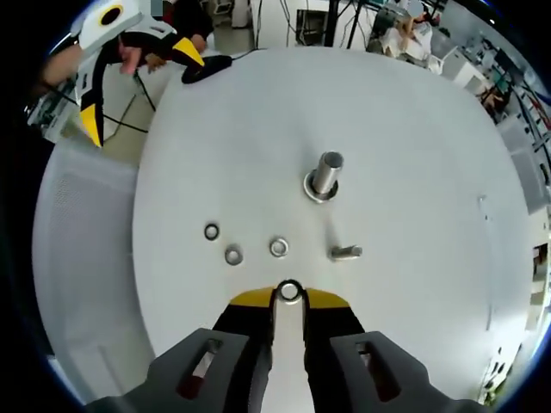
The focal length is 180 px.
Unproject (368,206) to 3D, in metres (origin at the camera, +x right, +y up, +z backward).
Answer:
(0.097, 0.005, -0.192)

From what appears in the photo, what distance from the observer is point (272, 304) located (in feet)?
0.279

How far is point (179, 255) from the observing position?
0.181 meters

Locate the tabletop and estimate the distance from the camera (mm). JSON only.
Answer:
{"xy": [413, 129], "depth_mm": 228}

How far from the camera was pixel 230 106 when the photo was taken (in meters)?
0.242

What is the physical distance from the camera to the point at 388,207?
190 mm

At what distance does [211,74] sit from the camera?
0.889 feet

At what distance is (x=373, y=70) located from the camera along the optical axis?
0.280m

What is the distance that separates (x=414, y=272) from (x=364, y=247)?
7.8 centimetres

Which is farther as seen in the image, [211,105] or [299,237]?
[211,105]

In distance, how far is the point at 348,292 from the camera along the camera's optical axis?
16.6 cm

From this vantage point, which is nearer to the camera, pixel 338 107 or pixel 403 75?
pixel 338 107

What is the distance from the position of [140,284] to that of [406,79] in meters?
0.650

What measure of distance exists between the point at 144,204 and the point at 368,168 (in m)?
0.300

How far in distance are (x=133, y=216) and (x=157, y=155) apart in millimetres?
100

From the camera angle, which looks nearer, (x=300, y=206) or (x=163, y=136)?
(x=300, y=206)

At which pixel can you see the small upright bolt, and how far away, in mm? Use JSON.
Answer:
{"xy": [345, 251], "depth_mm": 134}

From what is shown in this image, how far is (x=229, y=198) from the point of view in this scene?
19.8 centimetres

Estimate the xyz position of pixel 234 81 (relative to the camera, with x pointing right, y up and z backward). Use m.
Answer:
(-0.086, 0.234, -0.263)
